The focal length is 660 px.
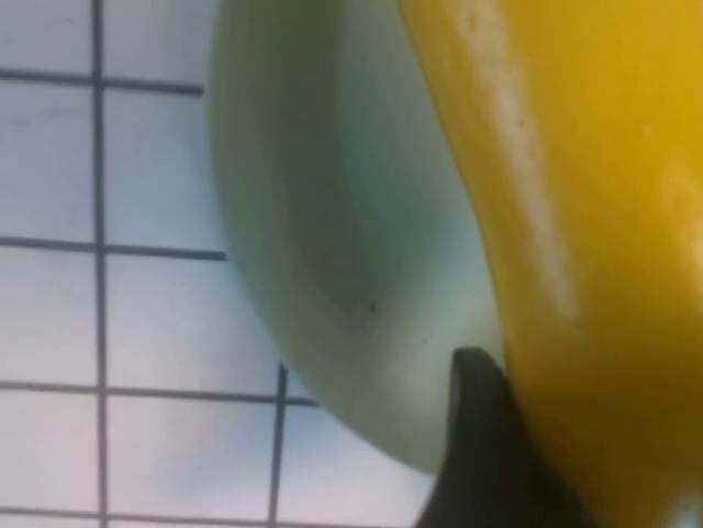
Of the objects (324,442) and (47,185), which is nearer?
(47,185)

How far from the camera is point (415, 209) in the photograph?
0.17 m

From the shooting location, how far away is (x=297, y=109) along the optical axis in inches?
6.37

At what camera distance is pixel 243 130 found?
15.6cm

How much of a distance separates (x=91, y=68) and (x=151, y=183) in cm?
3.0

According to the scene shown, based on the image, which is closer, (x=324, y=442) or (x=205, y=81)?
(x=205, y=81)

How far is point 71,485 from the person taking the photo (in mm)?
195

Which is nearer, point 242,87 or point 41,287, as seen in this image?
point 242,87

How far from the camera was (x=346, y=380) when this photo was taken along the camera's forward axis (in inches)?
6.78

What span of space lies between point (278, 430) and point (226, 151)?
0.08 metres

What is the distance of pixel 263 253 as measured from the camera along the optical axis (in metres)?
0.16

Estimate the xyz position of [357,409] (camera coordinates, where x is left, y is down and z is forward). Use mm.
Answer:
(-2, 34, 173)

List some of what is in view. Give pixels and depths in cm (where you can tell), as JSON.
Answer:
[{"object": "plate", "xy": [331, 276], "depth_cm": 17.4}, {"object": "held banana", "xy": [582, 220]}]

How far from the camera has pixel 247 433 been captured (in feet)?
0.63

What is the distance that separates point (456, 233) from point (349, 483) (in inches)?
3.21

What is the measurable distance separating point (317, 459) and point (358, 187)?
82 mm

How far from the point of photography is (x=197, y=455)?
0.20 m

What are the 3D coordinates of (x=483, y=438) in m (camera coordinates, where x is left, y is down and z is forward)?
(-0.017, 0.020, 0.085)
